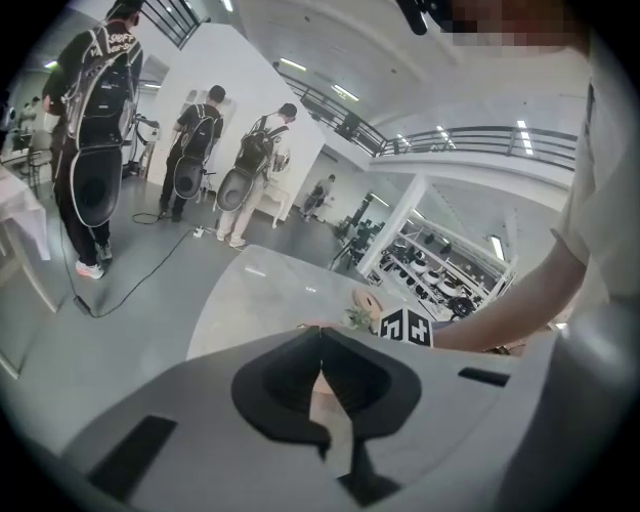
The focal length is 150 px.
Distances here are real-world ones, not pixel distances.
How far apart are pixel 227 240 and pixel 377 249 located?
270.2cm

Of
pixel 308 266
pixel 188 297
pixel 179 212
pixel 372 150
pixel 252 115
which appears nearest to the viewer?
pixel 308 266

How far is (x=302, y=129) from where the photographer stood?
2.51m

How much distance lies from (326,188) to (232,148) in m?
2.80

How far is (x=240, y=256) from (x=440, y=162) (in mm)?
3374

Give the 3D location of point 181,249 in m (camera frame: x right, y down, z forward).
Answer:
(-1.434, -0.061, 1.287)

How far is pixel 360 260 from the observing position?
11.314ft

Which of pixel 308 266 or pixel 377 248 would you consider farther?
pixel 377 248

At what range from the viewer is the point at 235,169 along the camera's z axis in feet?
4.17

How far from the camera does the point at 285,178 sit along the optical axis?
2945mm

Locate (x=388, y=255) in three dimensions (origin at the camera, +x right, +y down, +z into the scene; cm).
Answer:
(130.6, -0.6, 279.3)

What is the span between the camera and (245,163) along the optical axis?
1265 mm

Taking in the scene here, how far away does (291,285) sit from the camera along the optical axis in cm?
55.2

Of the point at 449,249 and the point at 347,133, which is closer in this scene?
the point at 449,249

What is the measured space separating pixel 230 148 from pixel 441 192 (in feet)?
15.61

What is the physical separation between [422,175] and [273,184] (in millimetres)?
2923

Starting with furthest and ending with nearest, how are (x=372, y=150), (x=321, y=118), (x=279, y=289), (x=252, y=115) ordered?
1. (x=372, y=150)
2. (x=321, y=118)
3. (x=252, y=115)
4. (x=279, y=289)

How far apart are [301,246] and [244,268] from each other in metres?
2.53

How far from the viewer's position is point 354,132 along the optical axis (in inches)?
155.61

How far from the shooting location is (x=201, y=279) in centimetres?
118.8

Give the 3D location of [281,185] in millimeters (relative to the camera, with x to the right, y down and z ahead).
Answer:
(-816, -1470, 3006)

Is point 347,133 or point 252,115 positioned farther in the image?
point 347,133

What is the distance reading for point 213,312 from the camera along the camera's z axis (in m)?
0.30
